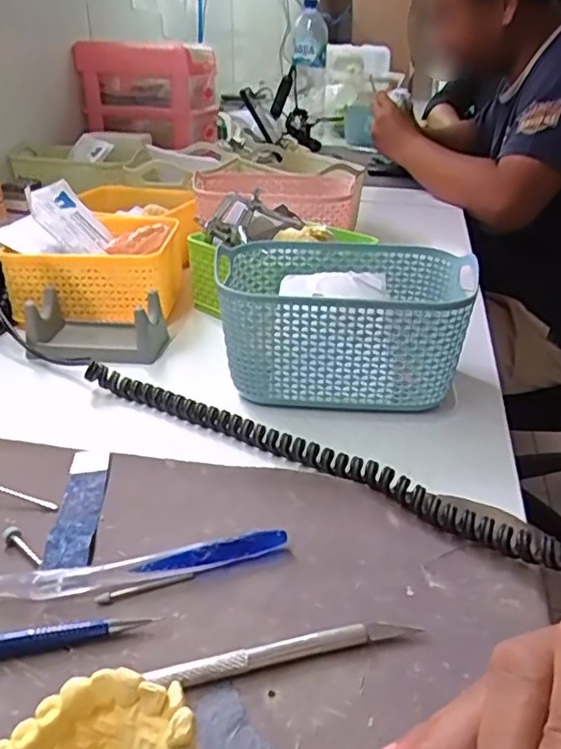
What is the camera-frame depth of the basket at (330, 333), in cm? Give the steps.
Edge pixels: (215, 280), (479, 290)
Actual span parallel to the image plane ≈ 18.6 cm
Apparent span = √((479 - 215)² + (290 - 280)²) = 264 px
Focal length ≈ 630 px
Distance from the camera = focal length · actual span / apparent span = 630 · 18.6 / 264 = 44.4 cm
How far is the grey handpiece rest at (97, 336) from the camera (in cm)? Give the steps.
Edge pixels: (24, 322), (167, 329)
Actual span parallel to the image plane ≈ 11.2 cm
Apparent span = √((167 - 24)² + (329 - 322)²) = 143 px
Distance from the camera = focal length · actual span / apparent span = 630 · 11.2 / 143 = 49.3 cm
